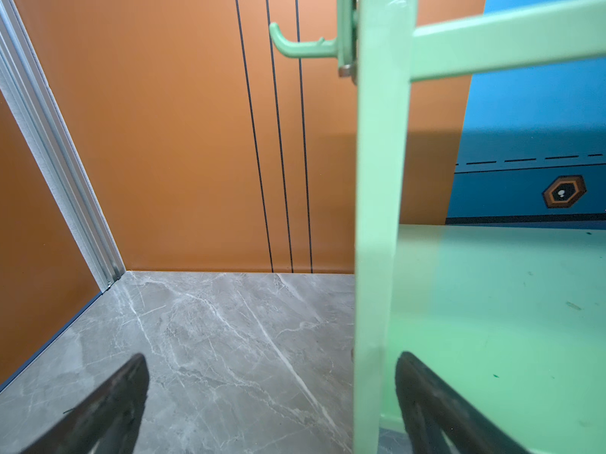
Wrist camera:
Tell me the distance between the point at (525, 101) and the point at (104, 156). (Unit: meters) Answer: 0.613
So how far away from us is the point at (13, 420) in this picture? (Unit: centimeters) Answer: 24.3
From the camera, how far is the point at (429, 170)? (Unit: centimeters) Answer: 38.0
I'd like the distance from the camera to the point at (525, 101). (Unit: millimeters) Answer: 339
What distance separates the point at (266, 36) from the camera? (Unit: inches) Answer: 12.5
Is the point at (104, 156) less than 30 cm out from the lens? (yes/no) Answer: No
